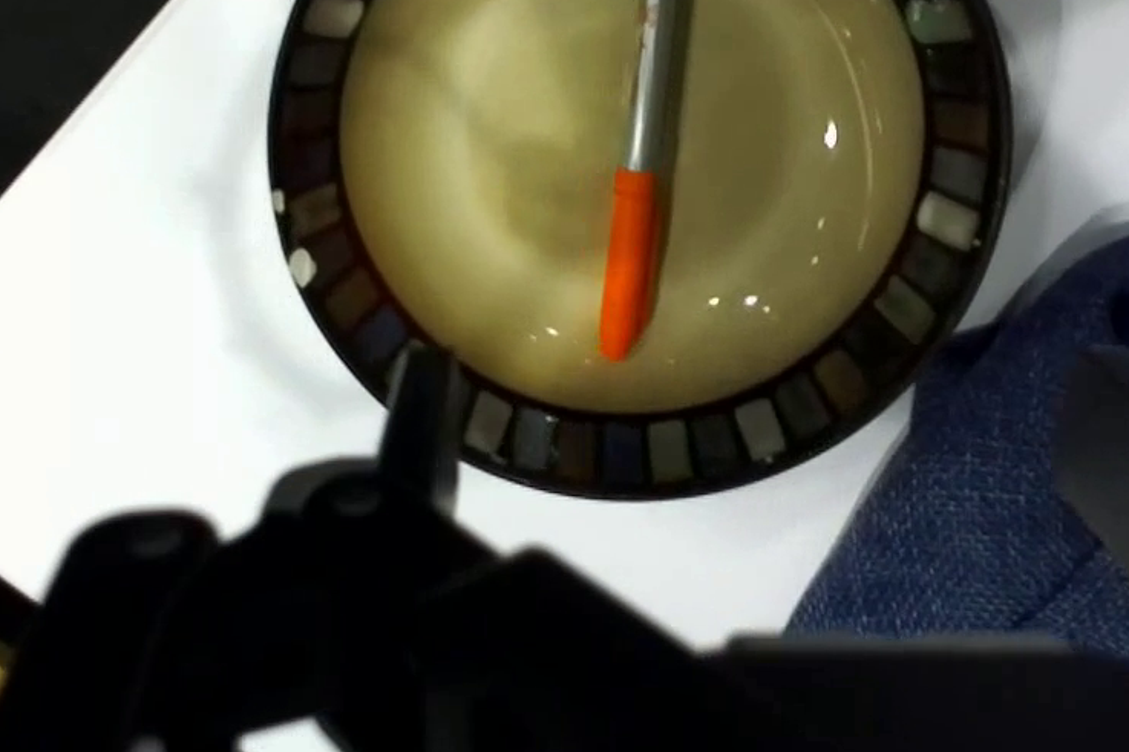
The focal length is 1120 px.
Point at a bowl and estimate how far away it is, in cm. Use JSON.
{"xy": [451, 88], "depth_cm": 33.7}
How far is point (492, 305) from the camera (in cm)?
34.8
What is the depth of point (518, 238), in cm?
35.5
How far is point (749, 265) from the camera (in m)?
0.359
